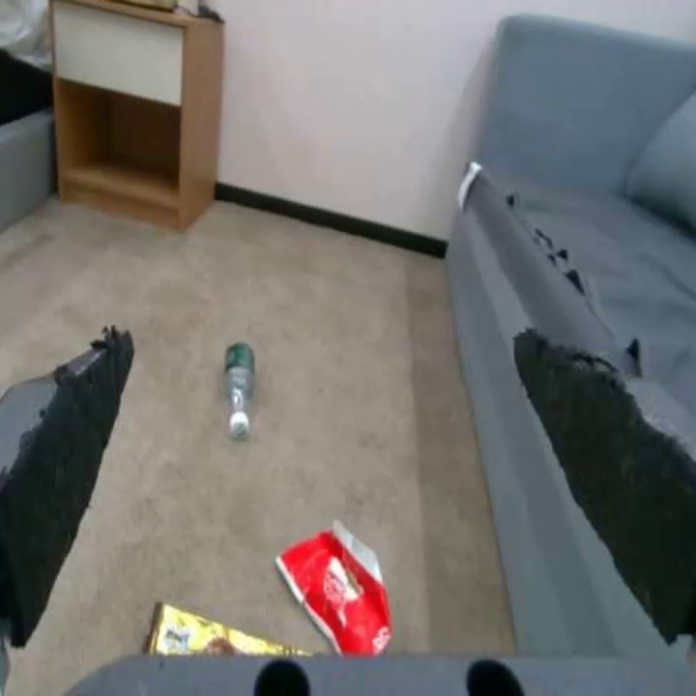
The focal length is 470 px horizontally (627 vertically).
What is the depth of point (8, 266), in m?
1.101
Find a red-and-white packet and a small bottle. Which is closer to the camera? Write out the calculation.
Red-and-white packet: at (335, 585), depth ≈ 58.5 cm
Small bottle: at (240, 387), depth ≈ 83.5 cm
Comparison: 58.5 < 83.5
Closer to the camera: red-and-white packet
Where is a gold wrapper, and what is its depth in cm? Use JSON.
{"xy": [210, 637], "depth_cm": 53.3}
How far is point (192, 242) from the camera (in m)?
1.377
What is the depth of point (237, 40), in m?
1.506
